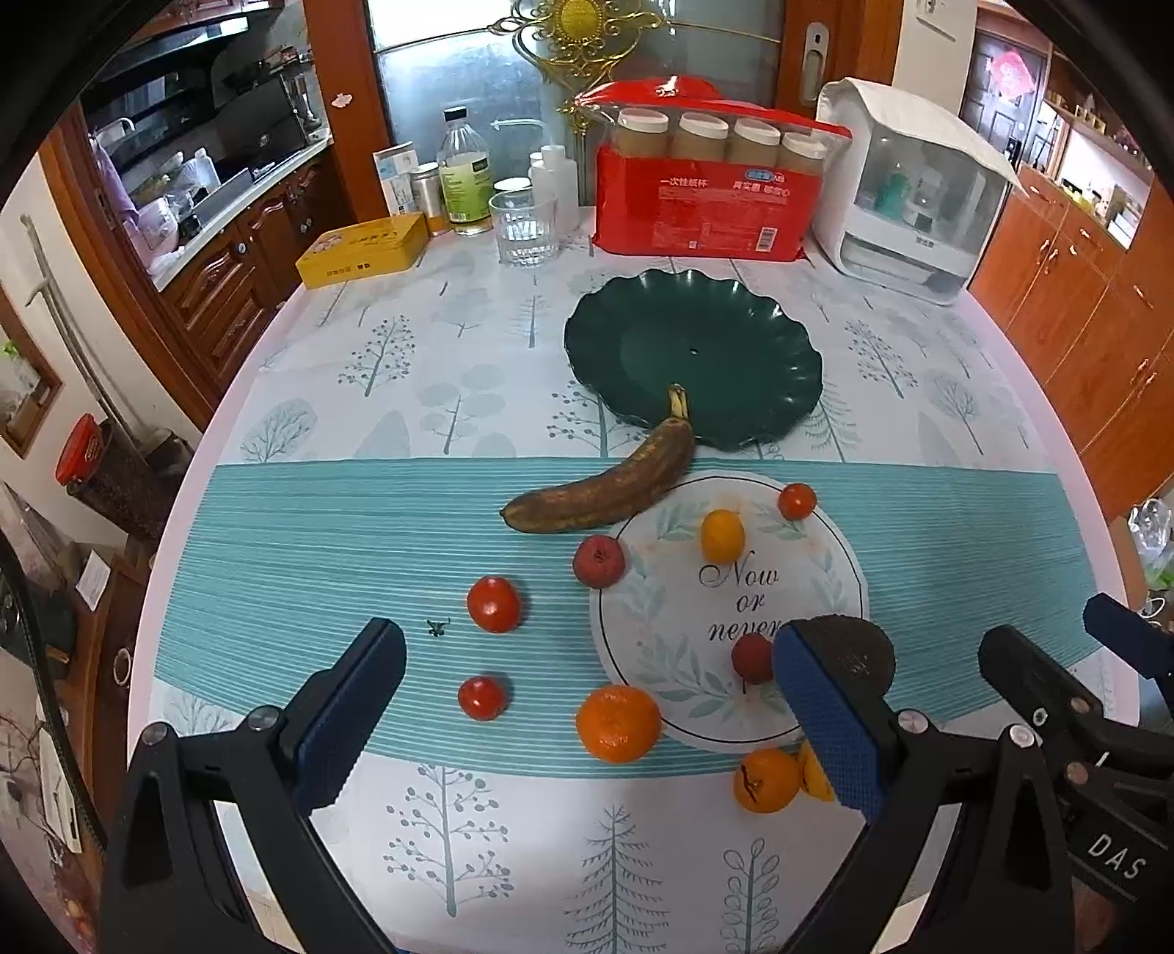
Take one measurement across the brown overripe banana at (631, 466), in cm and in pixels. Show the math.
Actual span ≈ 13.0 cm
Edges: (538, 533), (691, 424)
Span in the image = sqrt((691 - 538)^2 + (533 - 424)^2) = 188 px
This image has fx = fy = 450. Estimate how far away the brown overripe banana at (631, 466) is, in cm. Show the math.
Distance from the camera = focal length * actual span / span in the image = 450 * 13.0 / 188 = 31.1 cm
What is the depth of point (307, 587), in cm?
29.5
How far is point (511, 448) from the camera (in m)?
0.36
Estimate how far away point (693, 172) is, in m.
0.40
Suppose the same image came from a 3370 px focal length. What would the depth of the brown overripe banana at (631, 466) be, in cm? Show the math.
Distance from the camera = focal length * actual span / span in the image = 3370 * 13.0 / 188 = 233.0 cm
